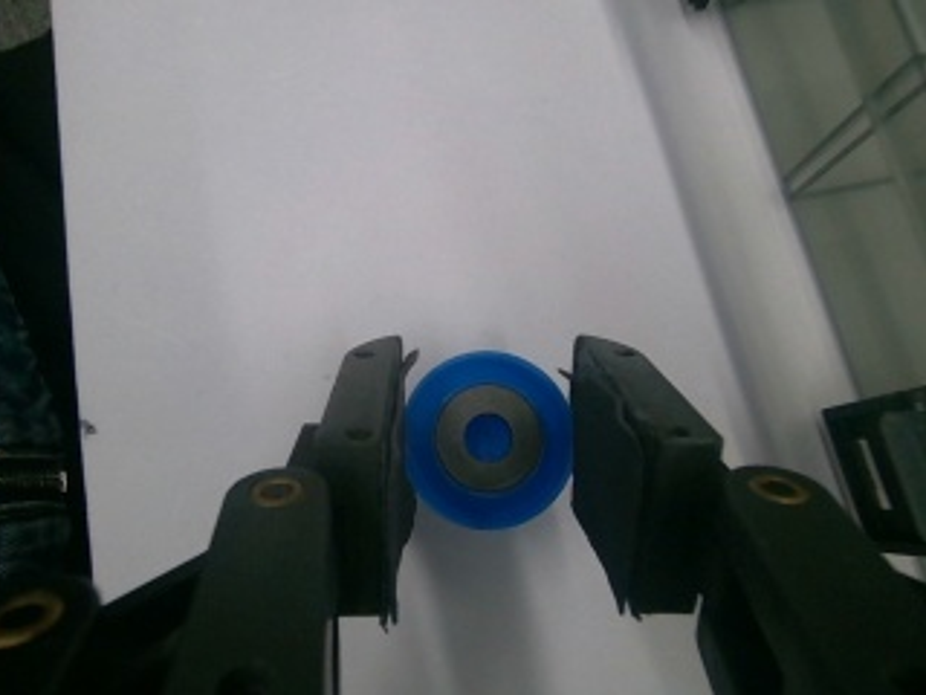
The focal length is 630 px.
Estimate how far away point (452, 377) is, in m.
0.09
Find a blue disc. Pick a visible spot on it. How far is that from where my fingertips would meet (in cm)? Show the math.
Where the fingertips would meet: at (482, 395), depth ≈ 11.2 cm
Blue disc: at (487, 427), depth ≈ 9.3 cm
Ahead = object depth - fingertip depth = 9.3 - 11.2 = -1.9 cm
Right of the fingertips ≈ -0.1 cm
Down from the fingertips ≈ 0.3 cm
Distance = √(ahead² + right² + down²) = √((-1.9)² + (-0.1)² + 0.3²) = 1.9 cm
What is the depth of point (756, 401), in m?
0.12
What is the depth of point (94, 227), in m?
0.13
